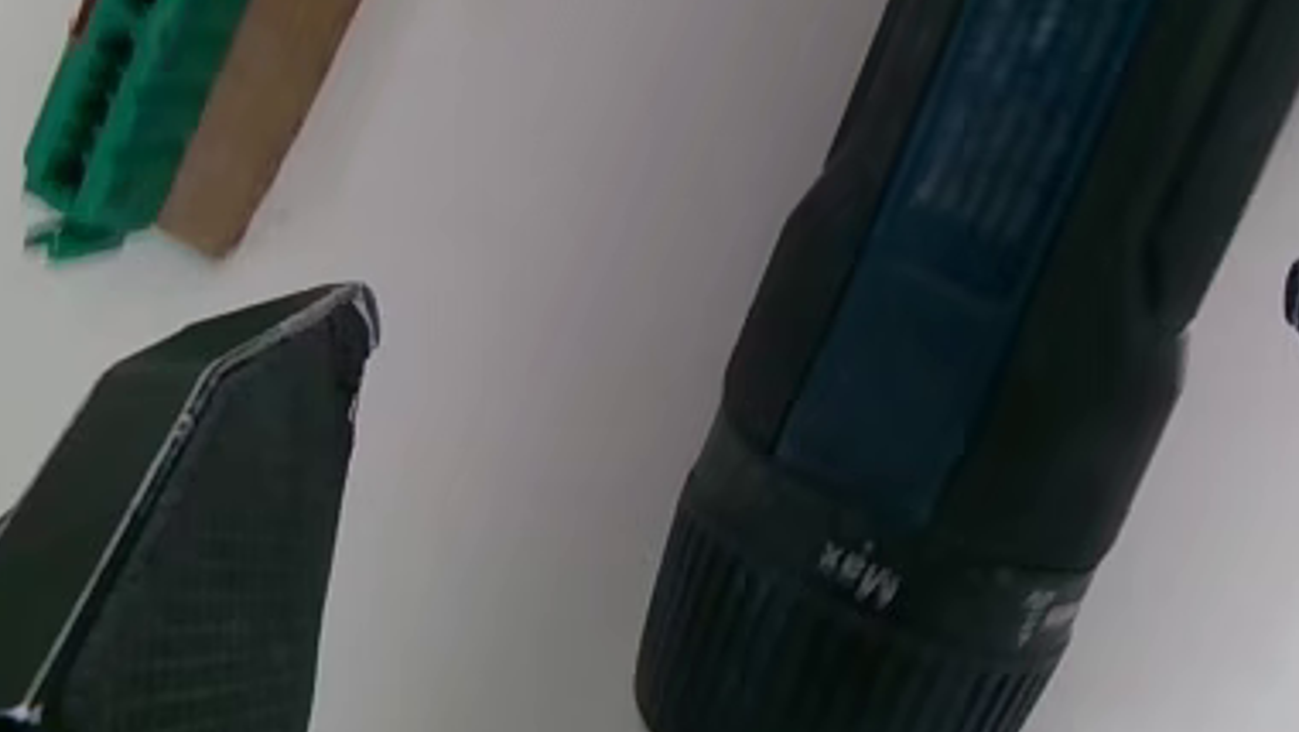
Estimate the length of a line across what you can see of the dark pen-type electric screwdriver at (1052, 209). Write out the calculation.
Real size ≈ 3.3 cm
Opposite edges: (841, 126), (1210, 272)
Size in the image = √((1210 - 841)² + (272 - 126)²) = 397 px
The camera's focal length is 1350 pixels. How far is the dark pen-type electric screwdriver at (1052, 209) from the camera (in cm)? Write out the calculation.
Depth = focal length · real size / size in the image = 1350 · 3.3 / 397 = 11.2 cm
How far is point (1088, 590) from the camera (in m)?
0.126
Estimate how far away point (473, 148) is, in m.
0.149
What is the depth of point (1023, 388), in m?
0.111
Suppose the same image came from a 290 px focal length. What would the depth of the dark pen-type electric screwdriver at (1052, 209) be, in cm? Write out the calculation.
Depth = focal length · real size / size in the image = 290 · 3.3 / 397 = 2.4 cm
